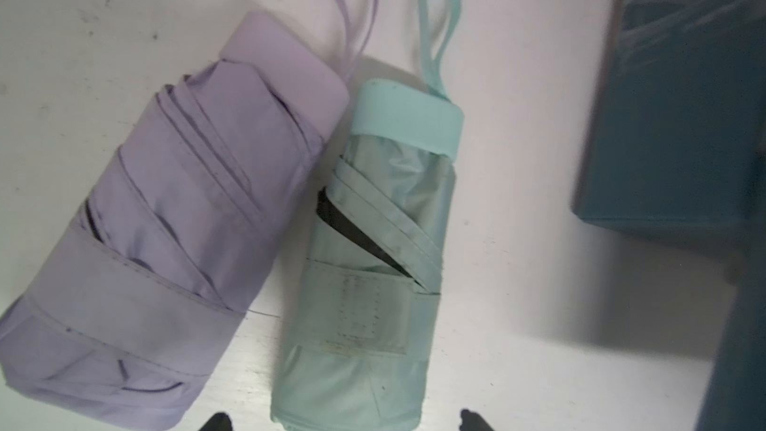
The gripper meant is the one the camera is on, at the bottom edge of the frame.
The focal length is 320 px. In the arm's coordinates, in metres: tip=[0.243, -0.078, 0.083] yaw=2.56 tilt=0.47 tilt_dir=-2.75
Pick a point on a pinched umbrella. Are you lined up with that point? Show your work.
Pinched umbrella: pixel (359, 336)
Spot straight below the gripper: (326, 369)
Gap right in the image ≈ 0.015 m
Gap up in the image ≈ 0.011 m
Image right, in the arm's axes = (cos(yaw), sin(yaw)) = (cos(2.56), sin(2.56)) = (-0.836, 0.549)
Image up, in the arm's axes = (-sin(yaw), cos(yaw)) = (-0.549, -0.836)
Move = gap right × image right + gap up × image up = 0.015 × (-0.836, 0.549) + 0.011 × (-0.549, -0.836) = (-0.019, -0.001) m
Goal = tip + move = (0.243, -0.078) + (-0.019, -0.001) = (0.224, -0.079) m
Distance to move = √((-0.019)² + (-0.001)²) = 0.019 m
Lined up (within 0.02 m)? 0.019 < 0.02, so yes
